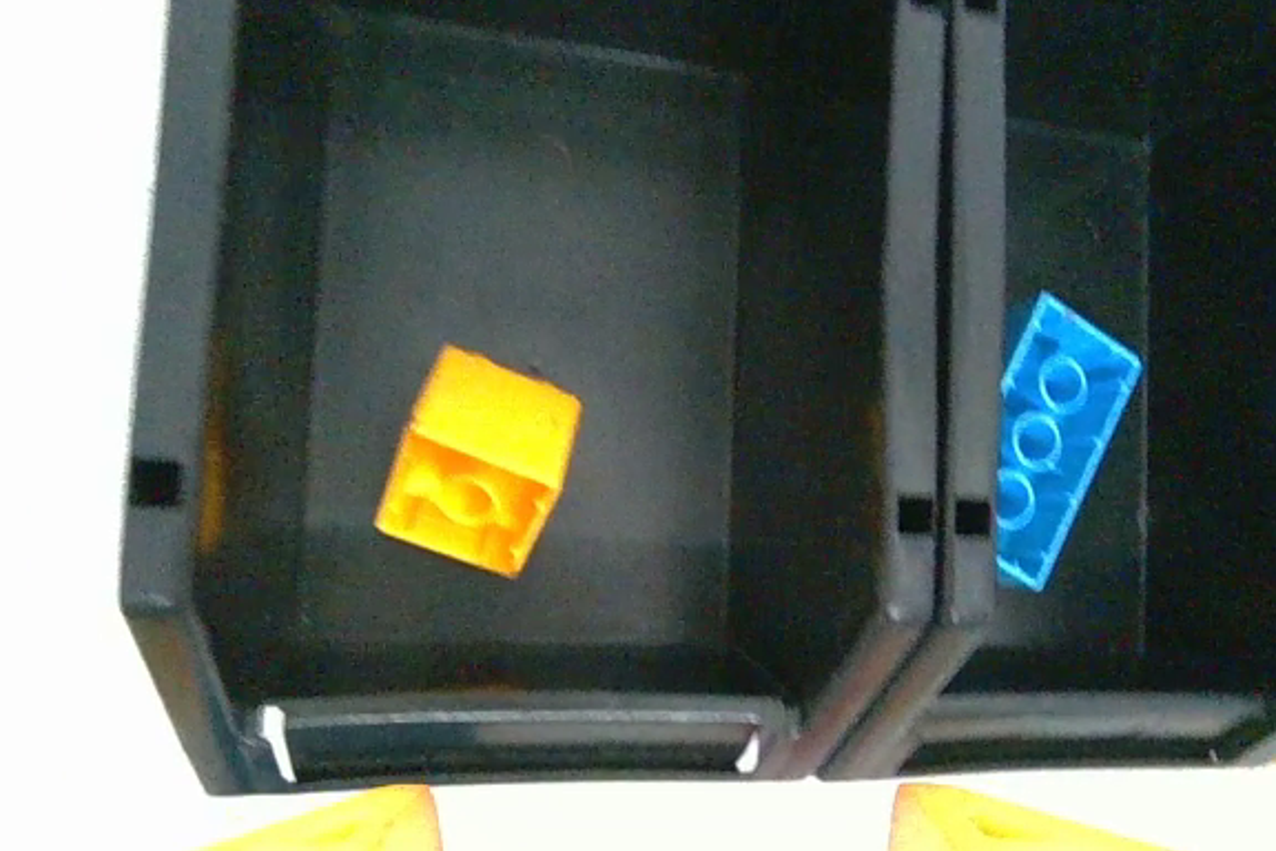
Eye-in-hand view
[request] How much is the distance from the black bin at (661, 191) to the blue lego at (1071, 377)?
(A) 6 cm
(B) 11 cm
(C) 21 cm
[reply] (B)
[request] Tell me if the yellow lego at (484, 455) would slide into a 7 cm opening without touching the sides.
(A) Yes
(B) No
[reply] (A)
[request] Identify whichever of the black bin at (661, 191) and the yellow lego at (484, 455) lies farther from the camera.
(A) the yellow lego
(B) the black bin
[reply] (B)
